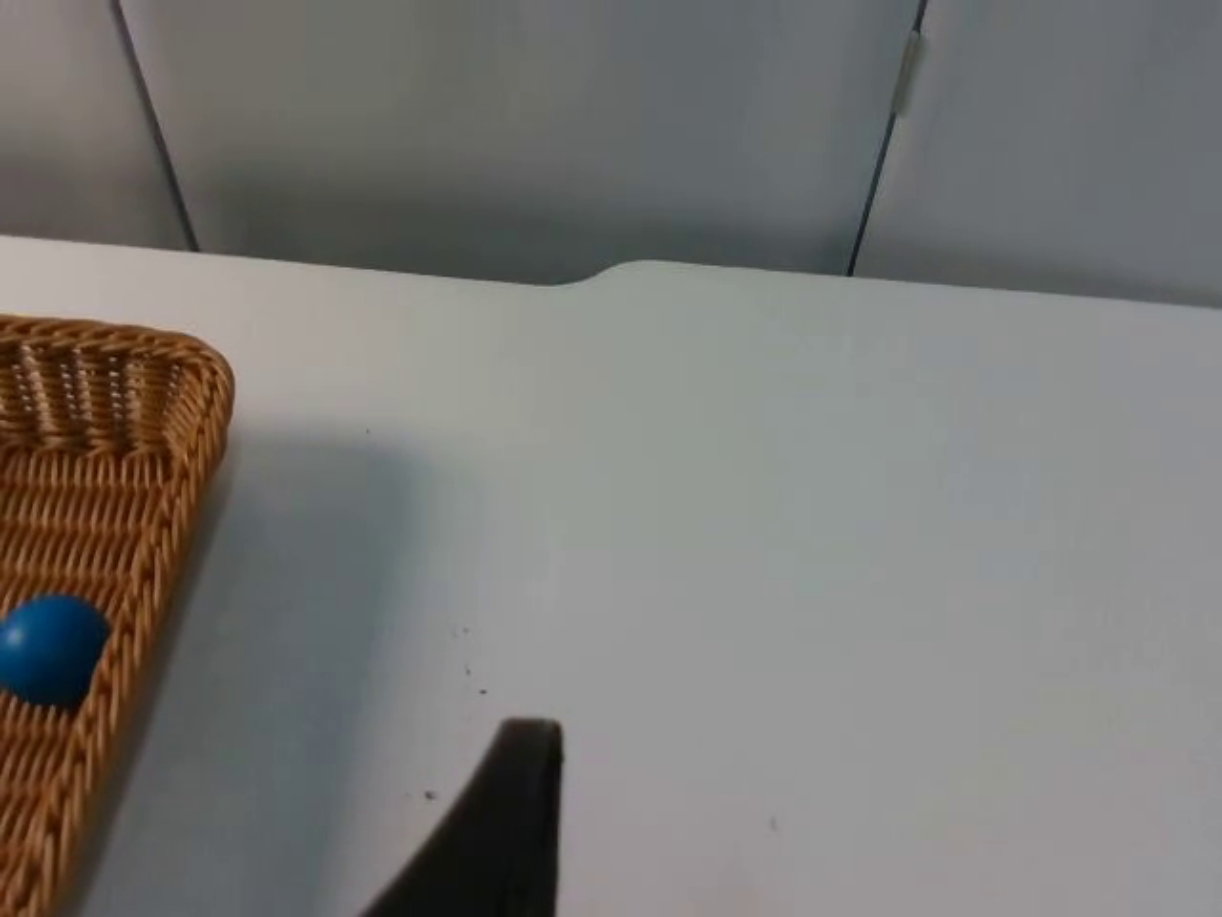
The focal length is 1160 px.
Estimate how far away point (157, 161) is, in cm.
67.5
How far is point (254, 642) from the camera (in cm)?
50.7
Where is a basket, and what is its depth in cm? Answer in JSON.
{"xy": [115, 497], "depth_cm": 53.7}
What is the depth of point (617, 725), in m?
0.488
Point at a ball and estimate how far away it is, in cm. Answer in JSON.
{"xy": [48, 652], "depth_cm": 44.8}
